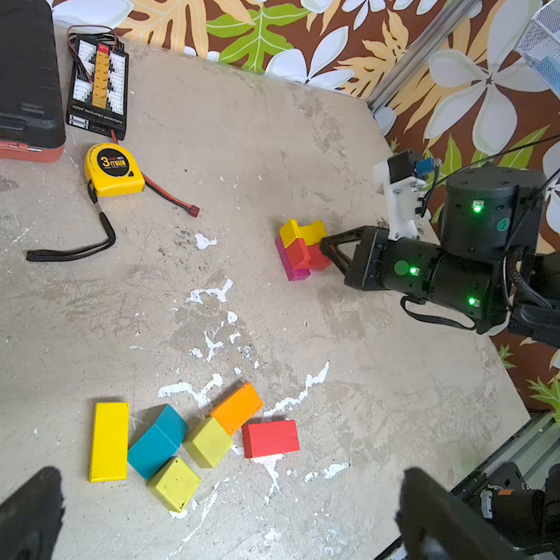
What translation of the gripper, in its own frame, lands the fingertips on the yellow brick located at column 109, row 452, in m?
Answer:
Left by 0.10m; down by 0.15m; forward by 0.14m
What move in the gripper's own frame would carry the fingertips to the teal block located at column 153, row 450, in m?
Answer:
Left by 0.06m; down by 0.16m; forward by 0.15m
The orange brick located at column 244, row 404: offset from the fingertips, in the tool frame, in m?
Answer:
Right by 0.02m; down by 0.17m; forward by 0.21m
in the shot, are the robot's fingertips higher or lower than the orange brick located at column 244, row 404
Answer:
Lower
